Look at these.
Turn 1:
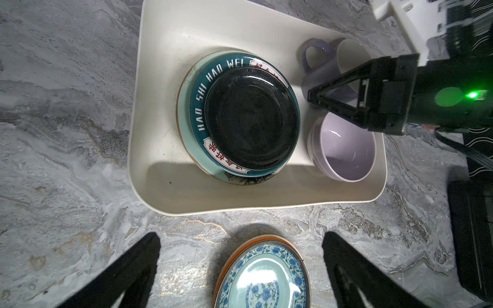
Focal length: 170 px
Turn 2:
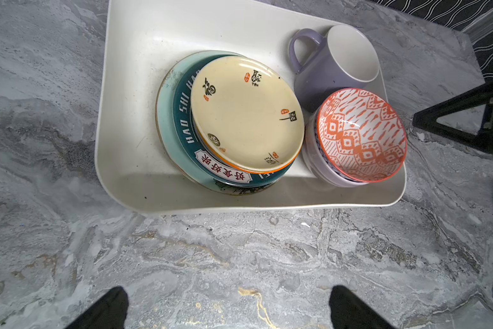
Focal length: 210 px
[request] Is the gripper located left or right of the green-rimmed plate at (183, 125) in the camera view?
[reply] Right
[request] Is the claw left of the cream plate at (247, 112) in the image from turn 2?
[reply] Yes
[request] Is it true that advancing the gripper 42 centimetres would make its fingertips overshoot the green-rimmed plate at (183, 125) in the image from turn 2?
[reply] Yes
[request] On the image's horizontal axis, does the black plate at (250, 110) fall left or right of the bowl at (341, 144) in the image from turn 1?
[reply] Left
